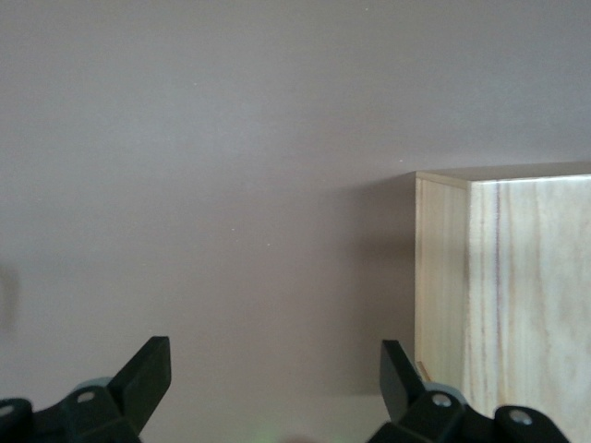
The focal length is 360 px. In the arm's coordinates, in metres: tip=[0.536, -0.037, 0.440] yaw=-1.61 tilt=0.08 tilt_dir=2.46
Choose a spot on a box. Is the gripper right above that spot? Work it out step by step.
Box: at (503, 295)
Going straight down, the gripper lands at: (305, 221)
Gap right in the image ~ 0.225 m
Gap up in the image ~ -0.054 m
Image right, in the arm's axes = (cos(yaw), sin(yaw)) = (cos(-1.61), sin(-1.61)) = (-0.039, -0.999)
Image up, in the arm's axes = (-sin(yaw), cos(yaw)) = (0.999, -0.039)
Move = gap right * image right + gap up * image up = 0.225 * (-0.039, -0.999) + (-0.054) * (0.999, -0.039) = (-0.063, -0.223) m
Goal = tip + move = (0.536, -0.037) + (-0.063, -0.223) = (0.473, -0.260) m
Distance to move = sqrt((-0.063)**2 + (-0.223)**2) = 0.232 m
Lined up (within 0.02 m)? 0.232 >= 0.02, so no
